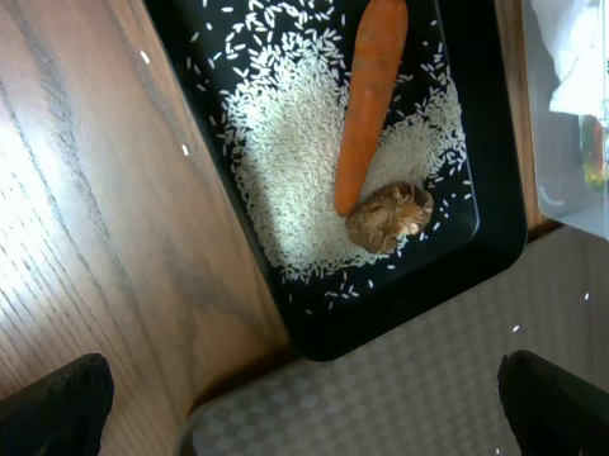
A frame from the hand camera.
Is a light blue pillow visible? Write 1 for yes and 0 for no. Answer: 0
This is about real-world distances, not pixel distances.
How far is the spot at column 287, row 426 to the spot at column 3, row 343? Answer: 0.207 meters
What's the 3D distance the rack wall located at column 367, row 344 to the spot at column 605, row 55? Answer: No rack wall visible
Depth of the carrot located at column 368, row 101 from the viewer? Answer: 0.246 meters
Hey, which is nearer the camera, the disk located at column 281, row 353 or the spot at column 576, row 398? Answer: No disk visible
